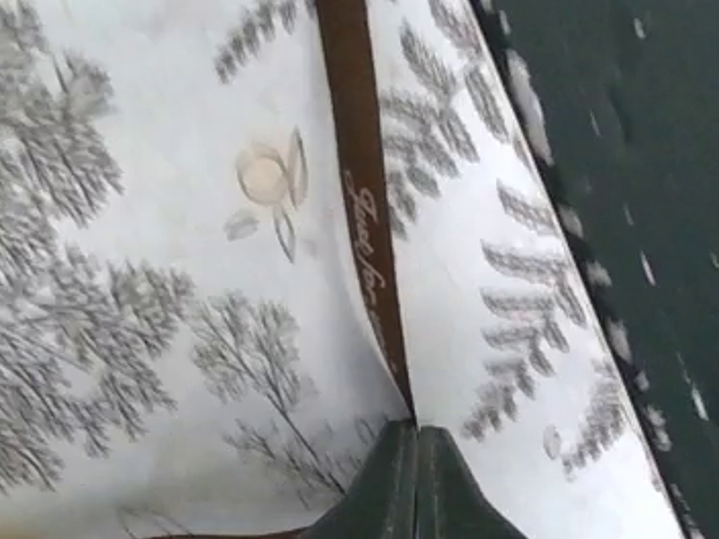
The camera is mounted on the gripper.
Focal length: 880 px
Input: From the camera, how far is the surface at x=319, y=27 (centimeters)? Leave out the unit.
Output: 12.8
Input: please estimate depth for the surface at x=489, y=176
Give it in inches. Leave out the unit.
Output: 5.3
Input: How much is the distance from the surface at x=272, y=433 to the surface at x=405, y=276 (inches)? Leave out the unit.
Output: 1.4
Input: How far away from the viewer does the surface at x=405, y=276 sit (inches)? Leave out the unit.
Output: 5.5
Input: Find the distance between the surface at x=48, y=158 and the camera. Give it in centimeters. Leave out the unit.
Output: 13.3
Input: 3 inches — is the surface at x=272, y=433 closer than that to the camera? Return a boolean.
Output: False
